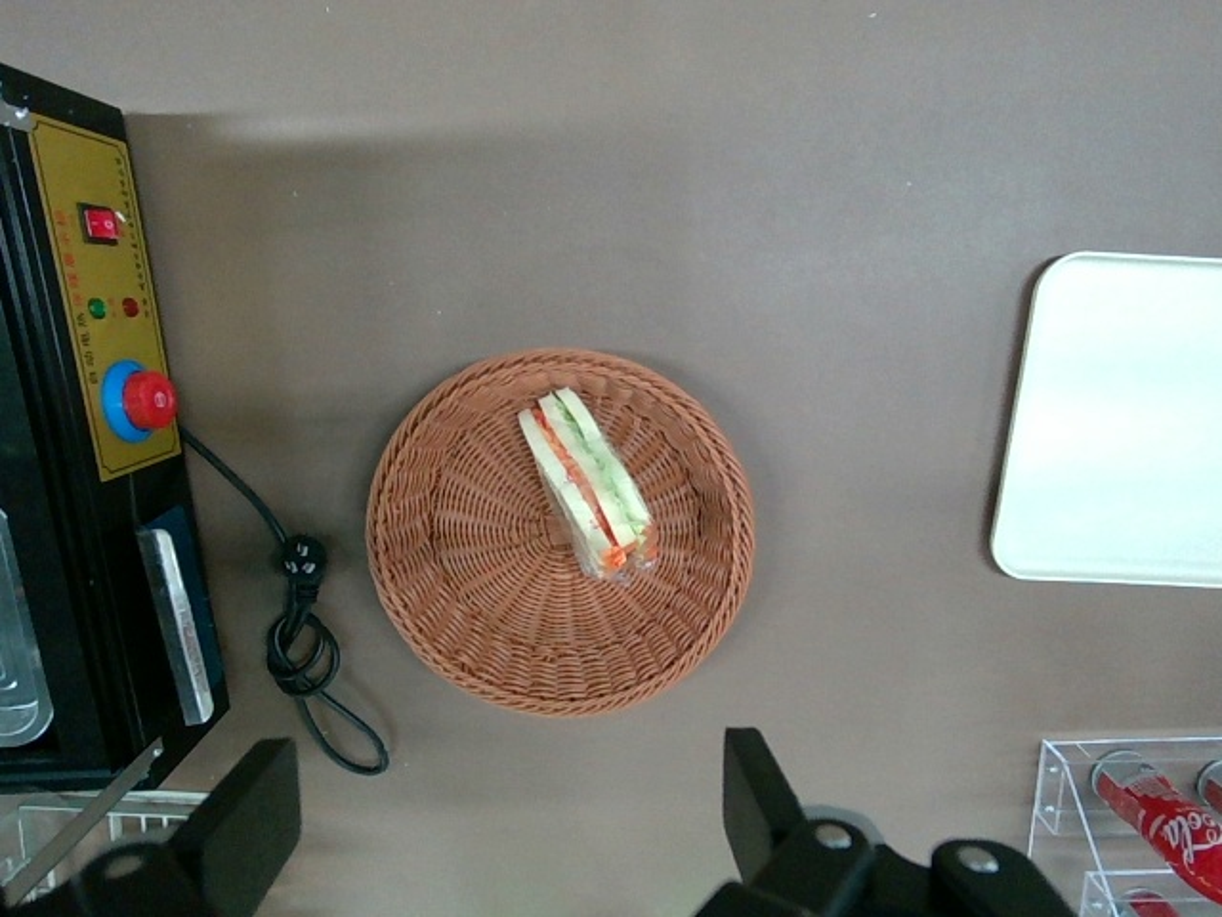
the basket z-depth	61.5 cm
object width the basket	29.2 cm
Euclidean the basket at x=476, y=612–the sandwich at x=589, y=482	18.2 cm
